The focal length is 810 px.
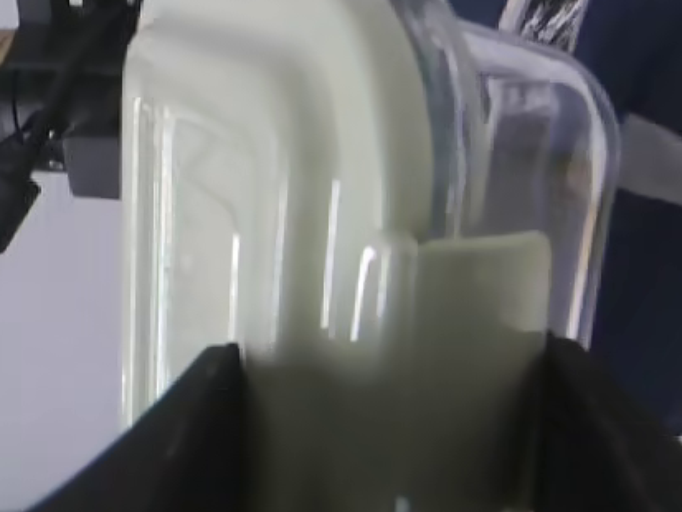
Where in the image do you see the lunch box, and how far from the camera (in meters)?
(311, 141), 0.098 meters

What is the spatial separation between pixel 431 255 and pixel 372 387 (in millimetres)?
18

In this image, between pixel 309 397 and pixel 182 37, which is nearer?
pixel 309 397

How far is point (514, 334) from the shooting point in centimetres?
9.8

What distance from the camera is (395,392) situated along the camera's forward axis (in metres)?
0.10

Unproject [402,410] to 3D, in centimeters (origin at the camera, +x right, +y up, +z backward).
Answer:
(0.7, -1.8, -9.6)

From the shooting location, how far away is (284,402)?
0.10m

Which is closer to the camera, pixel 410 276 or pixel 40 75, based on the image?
pixel 410 276

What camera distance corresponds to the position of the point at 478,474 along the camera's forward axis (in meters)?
0.10

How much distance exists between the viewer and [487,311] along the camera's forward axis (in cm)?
9.5

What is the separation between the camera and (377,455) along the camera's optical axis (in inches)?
3.86

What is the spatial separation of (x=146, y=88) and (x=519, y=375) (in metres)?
0.08

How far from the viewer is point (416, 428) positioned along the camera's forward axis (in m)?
0.10

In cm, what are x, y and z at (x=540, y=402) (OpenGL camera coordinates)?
(2.6, -1.9, -10.6)

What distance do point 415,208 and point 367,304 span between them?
0.041ft

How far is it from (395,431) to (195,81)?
58mm

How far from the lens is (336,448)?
0.10m

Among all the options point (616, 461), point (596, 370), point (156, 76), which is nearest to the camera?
point (616, 461)
